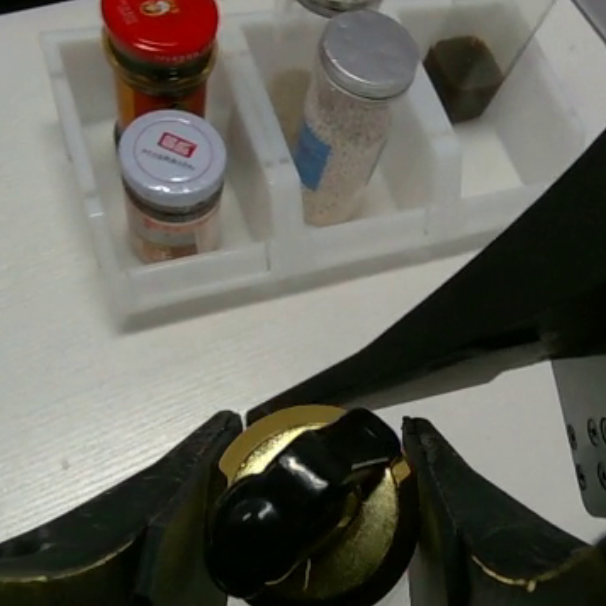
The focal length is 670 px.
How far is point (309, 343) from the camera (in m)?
0.472
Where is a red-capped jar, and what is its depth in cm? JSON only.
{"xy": [160, 34], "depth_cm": 36.6}
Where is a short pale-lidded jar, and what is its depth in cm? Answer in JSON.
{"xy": [172, 182], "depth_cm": 38.1}
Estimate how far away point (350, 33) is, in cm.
38.1
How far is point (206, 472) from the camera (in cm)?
11.1
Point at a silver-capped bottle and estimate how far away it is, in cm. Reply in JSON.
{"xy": [357, 111], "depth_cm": 39.5}
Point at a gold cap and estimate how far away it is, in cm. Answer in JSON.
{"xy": [326, 527], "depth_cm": 10.9}
